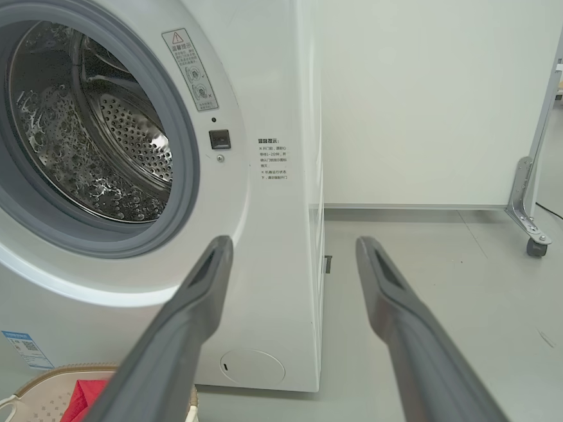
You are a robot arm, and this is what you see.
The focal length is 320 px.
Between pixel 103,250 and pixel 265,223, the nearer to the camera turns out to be pixel 265,223.
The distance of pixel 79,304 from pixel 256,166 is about 349 mm.
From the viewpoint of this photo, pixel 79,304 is 448 mm away.
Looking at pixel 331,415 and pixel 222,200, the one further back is pixel 331,415.
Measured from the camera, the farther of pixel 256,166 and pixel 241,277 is pixel 241,277.
